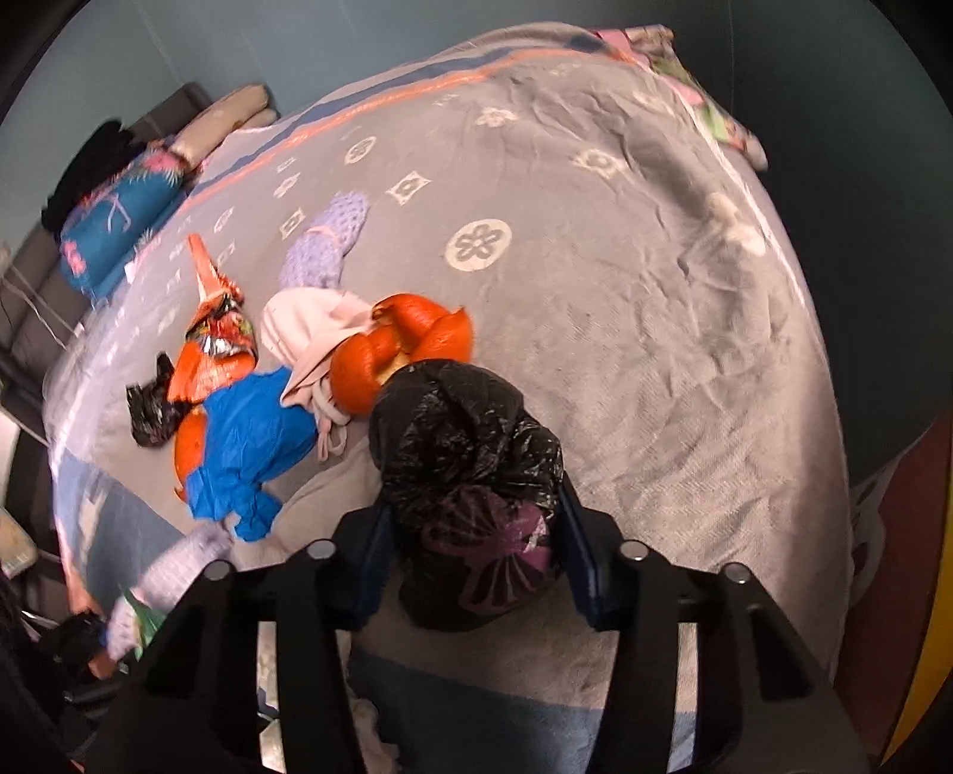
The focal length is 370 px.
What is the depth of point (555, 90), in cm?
27.4
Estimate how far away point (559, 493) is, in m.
0.099
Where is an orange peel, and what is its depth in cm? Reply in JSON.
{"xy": [405, 352], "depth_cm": 15.4}
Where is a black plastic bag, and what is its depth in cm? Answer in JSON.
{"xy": [471, 477], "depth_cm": 9.6}
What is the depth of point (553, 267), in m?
0.185
